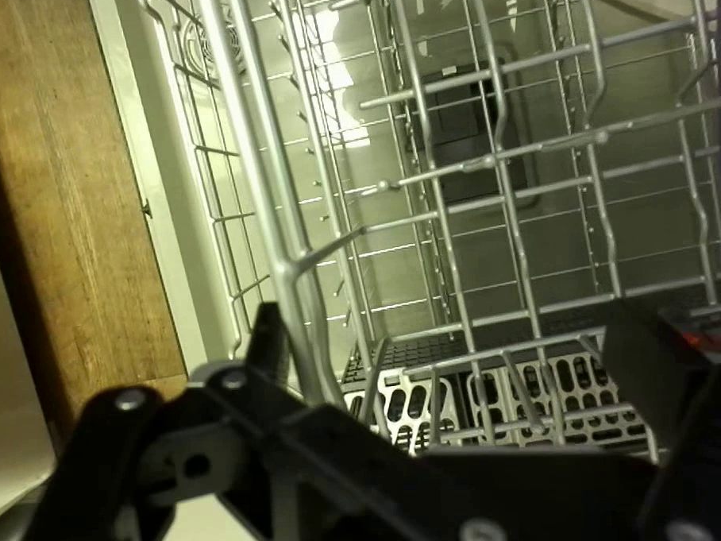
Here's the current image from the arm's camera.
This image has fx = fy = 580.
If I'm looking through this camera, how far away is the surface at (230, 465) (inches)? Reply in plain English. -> The distance between the lens and the surface at (230, 465) is 4.5 in.
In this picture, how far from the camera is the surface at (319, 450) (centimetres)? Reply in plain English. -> The camera is separated from the surface at (319, 450) by 8.7 cm.
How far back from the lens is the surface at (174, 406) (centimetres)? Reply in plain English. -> Seen from the camera, the surface at (174, 406) lies at a depth of 11.2 cm.
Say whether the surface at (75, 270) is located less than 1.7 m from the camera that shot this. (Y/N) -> Y.
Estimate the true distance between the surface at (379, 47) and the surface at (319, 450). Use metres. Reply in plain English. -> The direct distance between the surface at (379, 47) and the surface at (319, 450) works out to 0.589 m.
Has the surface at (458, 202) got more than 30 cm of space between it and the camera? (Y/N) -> Y.
